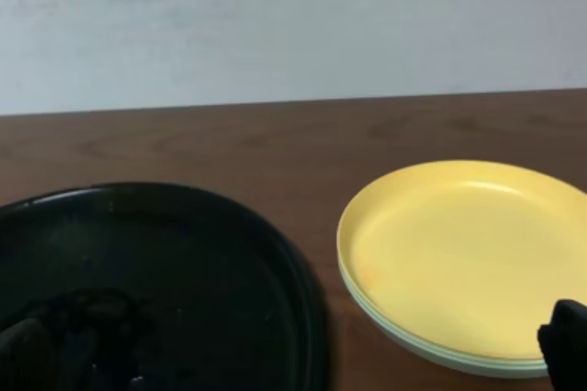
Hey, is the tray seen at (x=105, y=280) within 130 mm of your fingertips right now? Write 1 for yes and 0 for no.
0
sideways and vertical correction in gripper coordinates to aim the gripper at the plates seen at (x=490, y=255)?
right by 140 mm / down by 126 mm
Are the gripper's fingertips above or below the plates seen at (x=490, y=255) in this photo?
below
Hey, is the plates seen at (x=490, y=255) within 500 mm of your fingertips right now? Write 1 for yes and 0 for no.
1
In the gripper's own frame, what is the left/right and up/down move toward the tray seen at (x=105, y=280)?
left by 133 mm / down by 157 mm
